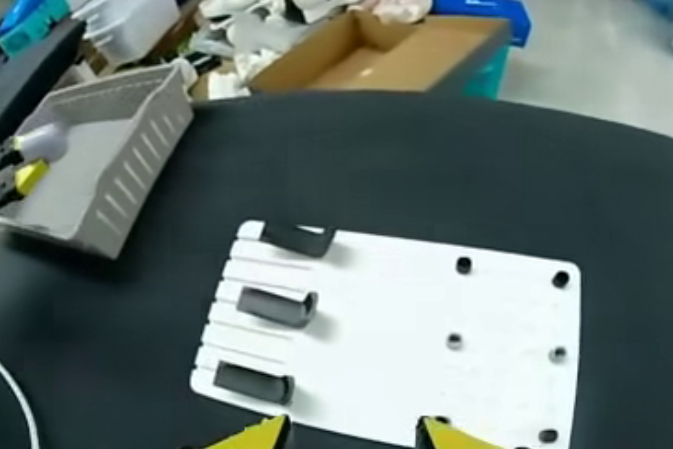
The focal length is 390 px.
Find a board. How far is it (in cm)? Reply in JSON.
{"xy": [403, 346], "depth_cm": 28.0}
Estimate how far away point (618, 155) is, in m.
0.33
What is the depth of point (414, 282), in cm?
29.9
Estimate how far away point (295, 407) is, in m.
0.28
